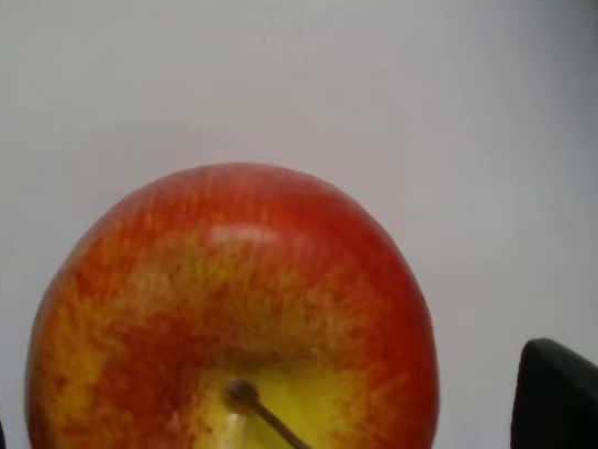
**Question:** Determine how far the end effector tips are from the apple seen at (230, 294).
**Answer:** 1.9 cm.

